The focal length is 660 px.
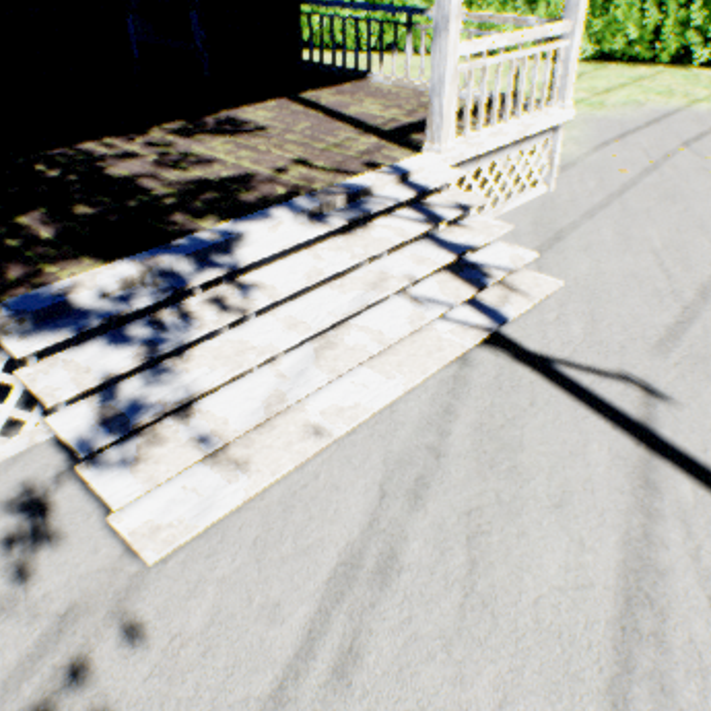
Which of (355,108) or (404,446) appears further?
(355,108)

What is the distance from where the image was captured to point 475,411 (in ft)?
16.3

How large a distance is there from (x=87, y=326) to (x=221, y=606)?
6.21ft

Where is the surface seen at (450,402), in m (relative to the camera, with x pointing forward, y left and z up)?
(5.06, -0.72, -0.35)

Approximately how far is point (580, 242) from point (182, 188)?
4409 millimetres

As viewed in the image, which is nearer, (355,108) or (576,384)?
(576,384)

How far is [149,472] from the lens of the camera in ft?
12.7

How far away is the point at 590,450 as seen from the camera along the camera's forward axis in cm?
462

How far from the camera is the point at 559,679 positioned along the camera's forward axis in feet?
10.7

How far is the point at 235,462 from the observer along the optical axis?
13.9 ft

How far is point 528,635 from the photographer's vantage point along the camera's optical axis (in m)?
3.45

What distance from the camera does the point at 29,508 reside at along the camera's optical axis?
13.6ft

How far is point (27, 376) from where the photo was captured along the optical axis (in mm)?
3996

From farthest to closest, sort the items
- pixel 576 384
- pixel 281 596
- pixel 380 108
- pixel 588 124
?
pixel 588 124
pixel 380 108
pixel 576 384
pixel 281 596

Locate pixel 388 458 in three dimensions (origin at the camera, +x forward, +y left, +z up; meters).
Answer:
(4.55, -0.22, -0.70)

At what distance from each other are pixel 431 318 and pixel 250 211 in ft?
5.99

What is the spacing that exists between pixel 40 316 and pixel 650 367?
4604 mm

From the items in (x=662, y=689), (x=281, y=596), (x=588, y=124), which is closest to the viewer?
(x=662, y=689)

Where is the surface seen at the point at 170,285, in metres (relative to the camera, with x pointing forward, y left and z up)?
(4.55, 1.30, 0.49)

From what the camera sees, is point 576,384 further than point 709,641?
Yes

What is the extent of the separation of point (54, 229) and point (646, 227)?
6.44 m

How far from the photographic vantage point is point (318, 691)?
3.20 metres

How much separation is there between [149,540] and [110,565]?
12.4 inches
